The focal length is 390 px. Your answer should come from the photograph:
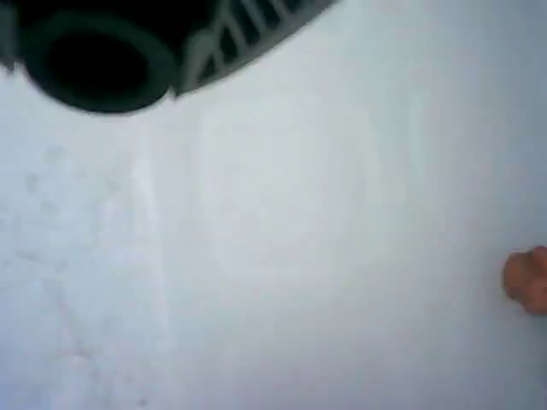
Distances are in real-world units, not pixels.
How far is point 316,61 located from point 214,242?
5.35 inches

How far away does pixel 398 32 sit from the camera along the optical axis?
24.6 centimetres

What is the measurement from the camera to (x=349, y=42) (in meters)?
0.246

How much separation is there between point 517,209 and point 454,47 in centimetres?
11.6

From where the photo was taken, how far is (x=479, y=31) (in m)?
0.246

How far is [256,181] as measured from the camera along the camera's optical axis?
10.20 inches

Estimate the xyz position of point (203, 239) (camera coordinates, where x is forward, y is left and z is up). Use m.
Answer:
(0.264, 0.044, -0.028)

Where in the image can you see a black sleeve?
(85, 59)

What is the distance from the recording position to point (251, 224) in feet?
0.863

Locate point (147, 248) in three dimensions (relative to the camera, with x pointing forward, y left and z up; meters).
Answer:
(0.265, 0.082, -0.034)

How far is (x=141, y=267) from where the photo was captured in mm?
267

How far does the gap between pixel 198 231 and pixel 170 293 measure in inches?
1.92

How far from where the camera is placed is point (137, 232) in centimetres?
26.3

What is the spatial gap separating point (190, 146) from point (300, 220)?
89 millimetres

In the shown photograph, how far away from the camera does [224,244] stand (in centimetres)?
26.5
